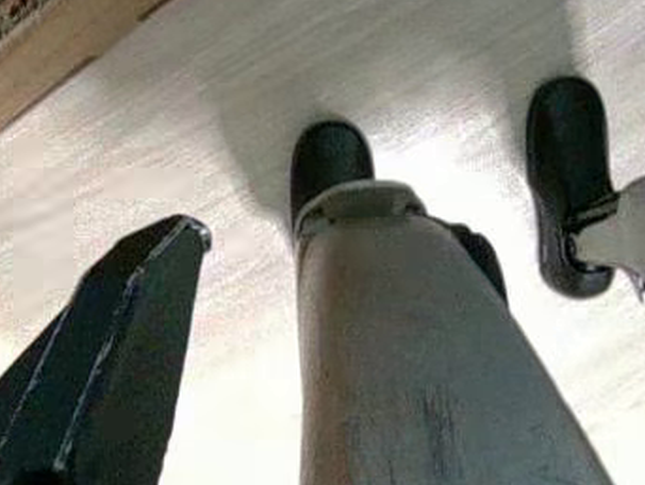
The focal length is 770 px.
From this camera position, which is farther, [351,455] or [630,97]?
[630,97]

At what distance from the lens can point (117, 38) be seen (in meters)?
0.56

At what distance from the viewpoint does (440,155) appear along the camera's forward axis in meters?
0.64

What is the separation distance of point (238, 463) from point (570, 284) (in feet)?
1.06

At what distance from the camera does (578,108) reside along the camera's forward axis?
2.017 feet

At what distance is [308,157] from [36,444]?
0.55 m

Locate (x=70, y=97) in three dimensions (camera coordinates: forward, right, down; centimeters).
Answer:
(60.9, -19.7, -11.5)

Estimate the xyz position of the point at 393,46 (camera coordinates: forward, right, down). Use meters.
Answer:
(0.613, 0.057, -0.161)

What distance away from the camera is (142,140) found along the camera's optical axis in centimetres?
62.1

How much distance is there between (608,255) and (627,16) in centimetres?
21.2

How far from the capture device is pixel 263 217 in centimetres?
64.2

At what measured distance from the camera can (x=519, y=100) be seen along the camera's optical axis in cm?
62.8

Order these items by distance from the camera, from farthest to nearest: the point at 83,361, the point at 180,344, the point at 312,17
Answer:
the point at 312,17, the point at 180,344, the point at 83,361

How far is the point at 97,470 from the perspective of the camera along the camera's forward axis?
0.253 feet

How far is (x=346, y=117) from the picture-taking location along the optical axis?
62.5 cm

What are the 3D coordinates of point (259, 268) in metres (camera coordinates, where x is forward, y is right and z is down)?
(0.652, -0.052, 0.021)

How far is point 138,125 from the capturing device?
2.026 feet

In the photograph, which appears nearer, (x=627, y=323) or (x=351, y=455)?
(x=351, y=455)

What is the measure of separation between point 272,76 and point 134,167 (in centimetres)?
13.2

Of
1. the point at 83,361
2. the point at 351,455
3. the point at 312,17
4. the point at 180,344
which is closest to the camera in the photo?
the point at 83,361

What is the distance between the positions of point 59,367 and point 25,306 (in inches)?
23.98

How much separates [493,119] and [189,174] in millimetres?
255

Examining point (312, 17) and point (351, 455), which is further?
point (312, 17)
